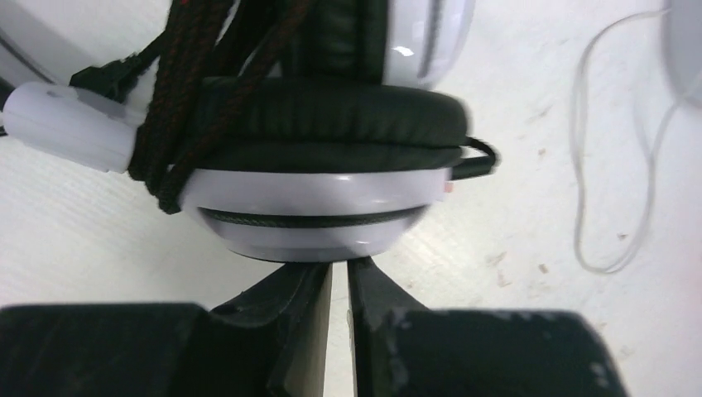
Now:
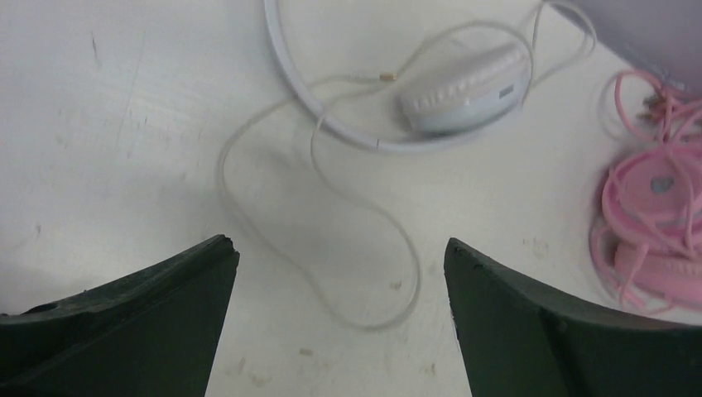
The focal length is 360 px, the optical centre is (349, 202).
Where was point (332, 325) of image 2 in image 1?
[571, 252]
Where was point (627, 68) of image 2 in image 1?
out of view
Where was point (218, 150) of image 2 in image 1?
[594, 32]
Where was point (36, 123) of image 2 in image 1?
out of view
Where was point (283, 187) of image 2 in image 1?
[612, 98]
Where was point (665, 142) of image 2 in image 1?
out of view
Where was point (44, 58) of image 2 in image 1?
out of view
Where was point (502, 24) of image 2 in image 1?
out of view
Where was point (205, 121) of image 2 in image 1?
out of view
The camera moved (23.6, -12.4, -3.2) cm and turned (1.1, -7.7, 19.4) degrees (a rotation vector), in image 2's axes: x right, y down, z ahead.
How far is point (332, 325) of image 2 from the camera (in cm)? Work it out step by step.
Match in image 1: (571, 252)
Lens distortion: small
With the camera's turn undone = (571, 252) rotated by (-1.1, 7.7, -19.4) degrees = (650, 171)
Disparity in x = 650 - 332 = 318 px
Pixels from centre = 650 - 349 = 301 px
Depth = (focal length · move right - pixels from centre · move ahead) / disparity = (360 · 23.6 - 301 · (-3.2)) / 318 = (8496 - (-963.2)) / 318 = 9459.2 / 318 = 29.7 cm
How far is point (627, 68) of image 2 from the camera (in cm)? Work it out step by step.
Match in image 1: out of view, so can't triangulate
Depth ≈ 35.5 cm
